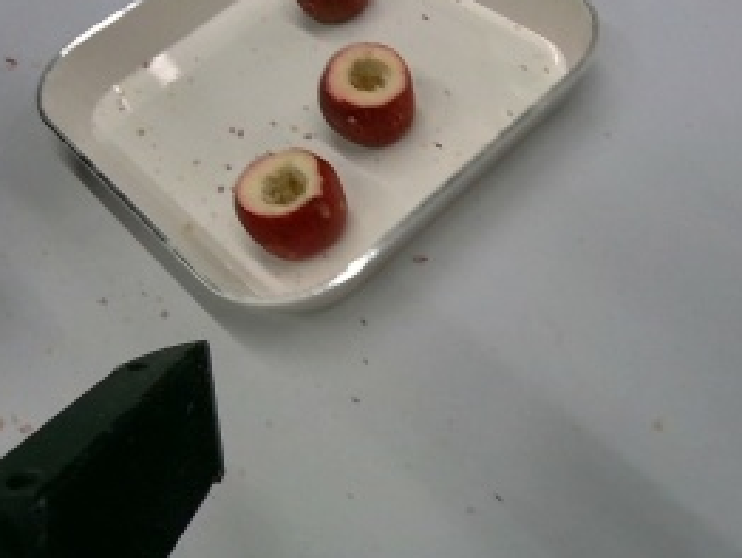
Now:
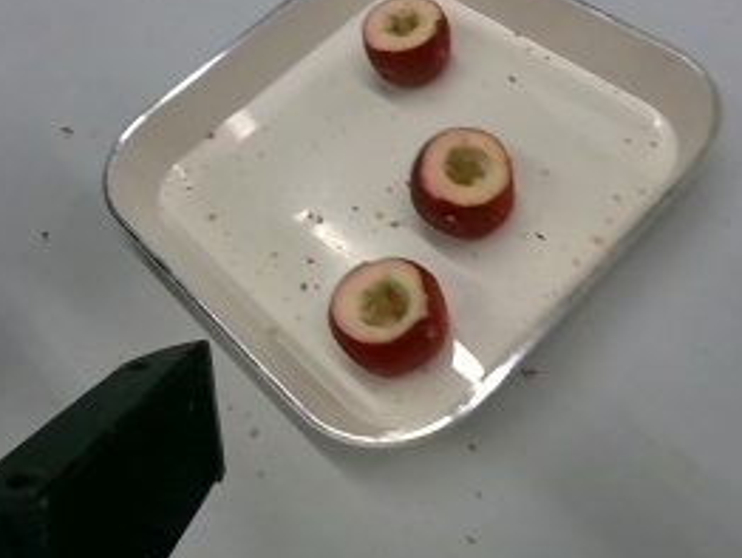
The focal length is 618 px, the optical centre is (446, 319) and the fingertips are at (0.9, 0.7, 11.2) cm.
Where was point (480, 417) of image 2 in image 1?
[369, 291]
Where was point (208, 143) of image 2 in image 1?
[142, 71]
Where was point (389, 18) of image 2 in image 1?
out of view
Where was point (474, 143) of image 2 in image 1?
[377, 56]
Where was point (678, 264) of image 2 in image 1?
[560, 167]
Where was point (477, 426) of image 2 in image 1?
[368, 301]
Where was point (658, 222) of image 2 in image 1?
[540, 124]
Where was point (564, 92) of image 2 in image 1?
[471, 27]
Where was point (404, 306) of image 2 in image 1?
[301, 188]
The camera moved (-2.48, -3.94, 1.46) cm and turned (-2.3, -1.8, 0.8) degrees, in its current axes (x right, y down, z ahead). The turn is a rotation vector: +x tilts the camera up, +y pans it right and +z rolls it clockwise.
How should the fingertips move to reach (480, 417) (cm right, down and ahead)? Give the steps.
Match in image 1: (369, 291)
Lens distortion: small
Without the rotation = (369, 291) rotated by (2.3, 1.8, -0.8) degrees = (388, 267)
Parallax in y = 267 - 417 = -150 px
Pixels from centre = 267 - 319 = -52 px
Depth = (focal length × move down - pixels from centre × move ahead) / parallax = (618 × (-3.94) - (-52) × 1.46) / (-150) = (-2434.92 - (-75.92)) / (-150) = -2359 / (-150) = 15.7 cm
Right of the camera = (x - centre x) × depth / focal length = (480 - 446) × 15.7 / 618 = 0.9 cm
Down from the camera = (y - centre y) × depth / focal length = (417 - 319) × 15.7 / 618 = 2.5 cm
Offset = (right, down, depth) - fingertips = (0.9, 2.5, 15.7) - (0.9, 0.7, 11.2) = (0.0, 1.8, 4.5) cm
If I closed now, would that point be between the fingertips? no
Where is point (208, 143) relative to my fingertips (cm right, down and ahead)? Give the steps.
Match in image 1: (142, 71)
Lens distortion: small
Without the rotation = (142, 71) rotated by (2.3, 1.8, -0.8) degrees = (157, 50)
Parallax in y = 50 - 143 = -93 px
Pixels from centre = 50 - 319 = -269 px
Depth = (focal length × move down - pixels from centre × move ahead) / parallax = (618 × (-3.94) - (-269) × 1.46) / (-93) = (-2434.92 - (-392.74)) / (-93) = -2042.18 / (-93) = 22.0 cm
Right of the camera = (x - centre x) × depth / focal length = (208 - 446) × 22.0 / 618 = -8.5 cm
Down from the camera = (y - centre y) × depth / focal length = (143 - 319) × 22.0 / 618 = -6.3 cm
Offset = (right, down, depth) - fingertips = (-8.5, -6.3, 22.0) - (0.9, 0.7, 11.2) = (-9.4, -7.0, 10.8) cm
If I closed now, would that point be between the fingertips? no
